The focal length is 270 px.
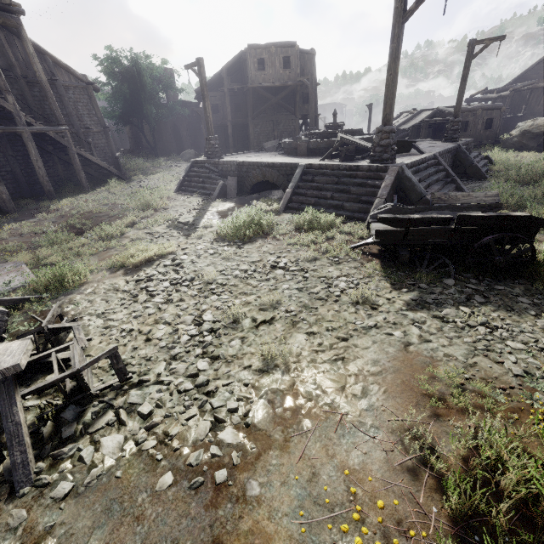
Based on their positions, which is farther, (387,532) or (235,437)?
(235,437)

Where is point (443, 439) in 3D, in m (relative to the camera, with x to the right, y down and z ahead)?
(1.65, 1.61, 2.62)

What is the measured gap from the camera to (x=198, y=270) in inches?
262

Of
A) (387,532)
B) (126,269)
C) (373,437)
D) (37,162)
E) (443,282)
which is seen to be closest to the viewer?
(387,532)

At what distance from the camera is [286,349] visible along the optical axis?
12.6ft

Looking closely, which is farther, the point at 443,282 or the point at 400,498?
the point at 443,282

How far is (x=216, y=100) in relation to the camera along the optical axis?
29562 millimetres

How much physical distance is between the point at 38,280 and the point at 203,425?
5705 millimetres

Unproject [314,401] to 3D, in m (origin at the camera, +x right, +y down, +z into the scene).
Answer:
(0.51, 1.58, 3.31)

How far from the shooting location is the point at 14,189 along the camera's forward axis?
1627cm

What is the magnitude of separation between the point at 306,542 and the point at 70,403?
3.11 metres

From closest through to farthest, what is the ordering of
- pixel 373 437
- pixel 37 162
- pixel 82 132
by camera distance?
pixel 373 437 → pixel 37 162 → pixel 82 132

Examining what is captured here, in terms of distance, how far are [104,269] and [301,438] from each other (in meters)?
6.08

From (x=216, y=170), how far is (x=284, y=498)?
14.8 meters

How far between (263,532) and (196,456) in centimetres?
93

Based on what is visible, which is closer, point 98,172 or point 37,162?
point 37,162

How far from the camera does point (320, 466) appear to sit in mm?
2678

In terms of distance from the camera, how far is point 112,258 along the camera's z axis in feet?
25.1

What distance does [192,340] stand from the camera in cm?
443

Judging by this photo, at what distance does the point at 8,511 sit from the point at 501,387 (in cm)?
531

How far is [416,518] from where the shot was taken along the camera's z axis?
2.28 metres

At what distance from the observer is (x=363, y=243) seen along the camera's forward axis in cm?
697

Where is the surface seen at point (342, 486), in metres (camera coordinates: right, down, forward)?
(0.66, 1.98, 2.52)
